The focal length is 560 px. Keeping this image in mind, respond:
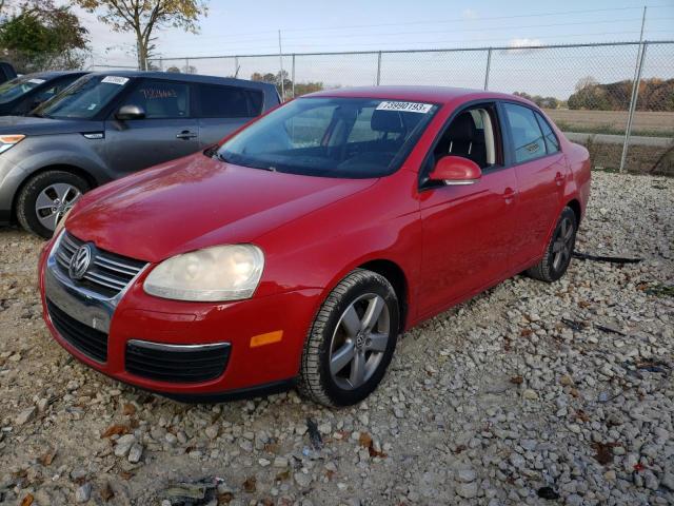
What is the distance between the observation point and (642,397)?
3109 millimetres

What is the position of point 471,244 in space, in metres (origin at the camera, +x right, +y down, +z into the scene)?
(0.82, -0.05, 3.41)

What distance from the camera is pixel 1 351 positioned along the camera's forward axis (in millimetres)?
3248

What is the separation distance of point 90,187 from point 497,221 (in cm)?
407

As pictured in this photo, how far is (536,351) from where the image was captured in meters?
3.64

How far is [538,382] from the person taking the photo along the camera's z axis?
325cm

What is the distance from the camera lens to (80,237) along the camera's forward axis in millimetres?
2686

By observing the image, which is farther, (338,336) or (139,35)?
(139,35)

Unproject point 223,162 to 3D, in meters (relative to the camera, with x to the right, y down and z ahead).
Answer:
(-0.70, -0.56, 3.49)

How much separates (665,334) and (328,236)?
2.77 meters

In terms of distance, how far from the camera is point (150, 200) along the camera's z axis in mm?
2842

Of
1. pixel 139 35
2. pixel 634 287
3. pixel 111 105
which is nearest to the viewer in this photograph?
pixel 634 287

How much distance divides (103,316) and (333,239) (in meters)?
1.04

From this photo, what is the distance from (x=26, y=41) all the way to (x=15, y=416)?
2657 cm

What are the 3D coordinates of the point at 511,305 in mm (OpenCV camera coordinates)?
(1350, 404, 4352)

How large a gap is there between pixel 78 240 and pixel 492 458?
2209mm

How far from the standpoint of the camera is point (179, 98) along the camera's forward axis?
20.6 ft

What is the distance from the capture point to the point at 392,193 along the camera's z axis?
288 cm

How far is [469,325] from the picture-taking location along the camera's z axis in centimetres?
394

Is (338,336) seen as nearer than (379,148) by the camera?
Yes

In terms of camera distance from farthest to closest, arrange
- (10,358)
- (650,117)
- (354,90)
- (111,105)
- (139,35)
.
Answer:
(139,35), (650,117), (111,105), (354,90), (10,358)

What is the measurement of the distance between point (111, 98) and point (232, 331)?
4411mm

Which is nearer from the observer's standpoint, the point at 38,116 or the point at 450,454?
the point at 450,454
